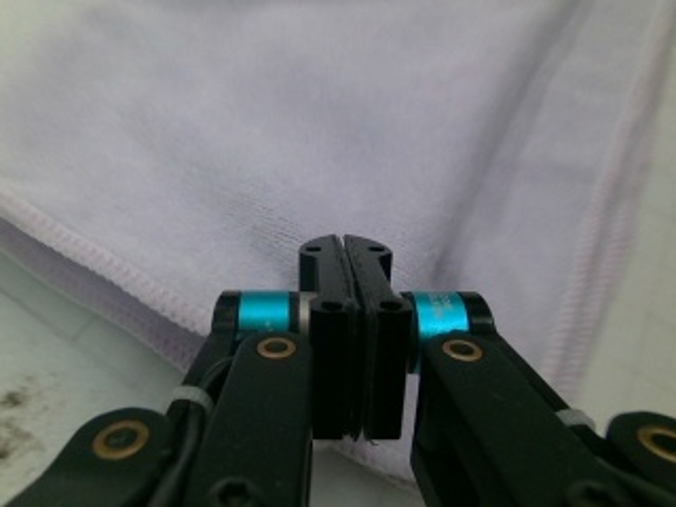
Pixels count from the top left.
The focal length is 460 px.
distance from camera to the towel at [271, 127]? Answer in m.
The depth is 0.170 m.
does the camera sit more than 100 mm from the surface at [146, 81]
yep
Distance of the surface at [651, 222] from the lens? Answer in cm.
It's 16.5 cm away.
